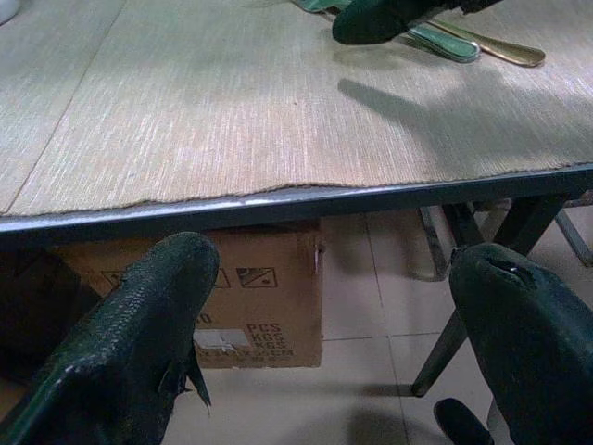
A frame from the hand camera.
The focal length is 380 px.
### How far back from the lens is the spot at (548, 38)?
25.7cm

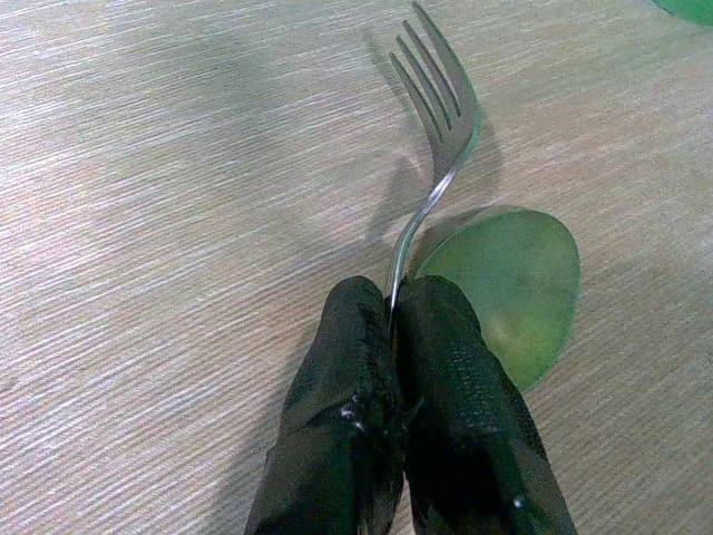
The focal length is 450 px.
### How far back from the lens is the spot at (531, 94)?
14.8cm

